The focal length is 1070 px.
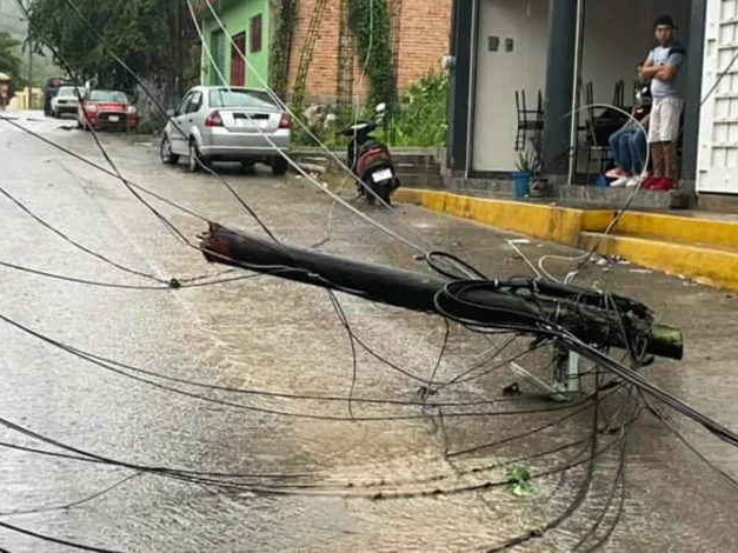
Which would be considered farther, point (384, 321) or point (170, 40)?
point (170, 40)

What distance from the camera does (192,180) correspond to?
17.7 metres

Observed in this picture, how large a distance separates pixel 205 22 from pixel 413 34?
11510 mm

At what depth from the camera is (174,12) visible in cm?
3352

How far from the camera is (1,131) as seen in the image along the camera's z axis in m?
30.8

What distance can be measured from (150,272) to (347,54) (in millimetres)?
17544

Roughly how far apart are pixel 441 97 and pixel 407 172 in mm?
5183

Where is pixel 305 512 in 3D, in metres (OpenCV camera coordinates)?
(-0.23, 0.84, 3.81)

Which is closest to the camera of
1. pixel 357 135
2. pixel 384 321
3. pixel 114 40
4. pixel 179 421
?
pixel 179 421

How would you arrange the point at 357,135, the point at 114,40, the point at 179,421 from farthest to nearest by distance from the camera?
the point at 114,40
the point at 357,135
the point at 179,421

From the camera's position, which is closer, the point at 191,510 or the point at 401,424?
the point at 191,510

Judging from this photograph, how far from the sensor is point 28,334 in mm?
6279

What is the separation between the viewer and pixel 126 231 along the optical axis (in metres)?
10.8

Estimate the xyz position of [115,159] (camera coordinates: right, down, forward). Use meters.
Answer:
(-5.29, -2.45, 22.50)

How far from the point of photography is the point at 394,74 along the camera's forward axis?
24.9 metres

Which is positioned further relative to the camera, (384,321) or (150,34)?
(150,34)

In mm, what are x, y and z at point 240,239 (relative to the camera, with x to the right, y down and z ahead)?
(-562, -163, 4712)

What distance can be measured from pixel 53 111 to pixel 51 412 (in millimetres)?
48833

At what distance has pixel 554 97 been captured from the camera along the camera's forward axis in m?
13.2

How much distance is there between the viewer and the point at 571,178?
1352 cm

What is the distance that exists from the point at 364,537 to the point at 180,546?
606 millimetres

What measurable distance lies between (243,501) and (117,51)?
3096 cm

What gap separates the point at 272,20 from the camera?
25.9m
